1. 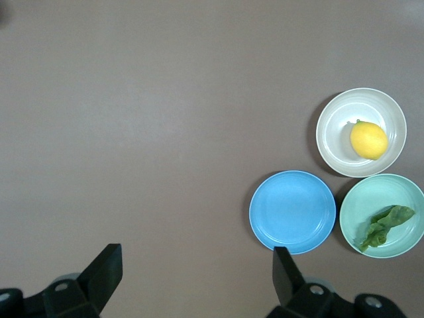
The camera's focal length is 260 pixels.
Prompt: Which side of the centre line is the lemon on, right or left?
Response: Right

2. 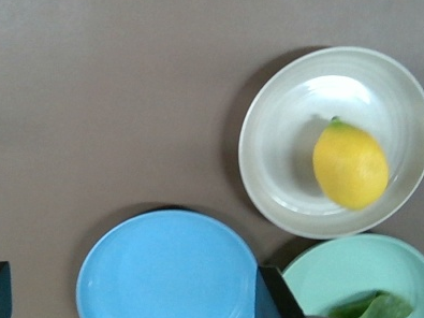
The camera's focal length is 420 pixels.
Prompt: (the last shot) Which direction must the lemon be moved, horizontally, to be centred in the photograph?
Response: Left

